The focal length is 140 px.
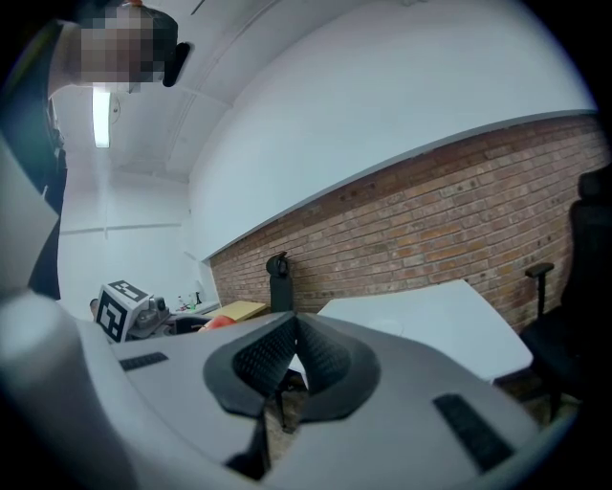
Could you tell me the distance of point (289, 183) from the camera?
88.6cm

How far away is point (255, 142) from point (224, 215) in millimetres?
790

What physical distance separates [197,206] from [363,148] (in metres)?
2.29

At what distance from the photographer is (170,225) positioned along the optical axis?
1.80m

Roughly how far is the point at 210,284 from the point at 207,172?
165.2 cm

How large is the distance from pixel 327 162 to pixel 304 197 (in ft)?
0.79

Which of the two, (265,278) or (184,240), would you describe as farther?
(184,240)

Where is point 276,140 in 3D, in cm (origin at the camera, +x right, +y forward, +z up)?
(-20.8, 90.6, 74.2)

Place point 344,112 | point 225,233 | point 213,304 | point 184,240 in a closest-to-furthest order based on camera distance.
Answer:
point 344,112 < point 225,233 < point 213,304 < point 184,240

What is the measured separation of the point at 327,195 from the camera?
895mm

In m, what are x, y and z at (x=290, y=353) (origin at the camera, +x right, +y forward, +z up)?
(-0.012, 0.093, -0.082)

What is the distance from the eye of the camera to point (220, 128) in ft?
4.52

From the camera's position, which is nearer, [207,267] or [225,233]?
[225,233]

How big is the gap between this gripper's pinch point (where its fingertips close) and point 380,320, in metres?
0.61

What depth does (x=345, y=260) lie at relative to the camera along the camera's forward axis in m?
0.87

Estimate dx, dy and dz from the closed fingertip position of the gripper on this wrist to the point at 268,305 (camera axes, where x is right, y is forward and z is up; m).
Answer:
(-0.354, 1.203, -0.550)

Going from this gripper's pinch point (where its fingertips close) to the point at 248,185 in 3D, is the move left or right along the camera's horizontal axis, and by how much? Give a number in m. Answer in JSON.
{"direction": "left", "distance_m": 0.475}

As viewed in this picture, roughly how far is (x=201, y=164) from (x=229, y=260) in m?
1.53

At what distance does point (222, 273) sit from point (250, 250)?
0.83 m

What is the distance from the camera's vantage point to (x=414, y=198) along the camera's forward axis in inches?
24.59

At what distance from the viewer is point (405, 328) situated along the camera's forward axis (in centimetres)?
41.8

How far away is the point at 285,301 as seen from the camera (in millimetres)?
865

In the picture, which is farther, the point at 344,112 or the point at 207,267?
the point at 207,267

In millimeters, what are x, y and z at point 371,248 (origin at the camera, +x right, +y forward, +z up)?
(371, 775, -29)

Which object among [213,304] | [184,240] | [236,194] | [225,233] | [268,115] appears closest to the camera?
[268,115]

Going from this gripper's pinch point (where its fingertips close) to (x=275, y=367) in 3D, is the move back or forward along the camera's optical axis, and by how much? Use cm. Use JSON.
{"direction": "back", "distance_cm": 3.0}

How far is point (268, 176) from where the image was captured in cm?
98.3
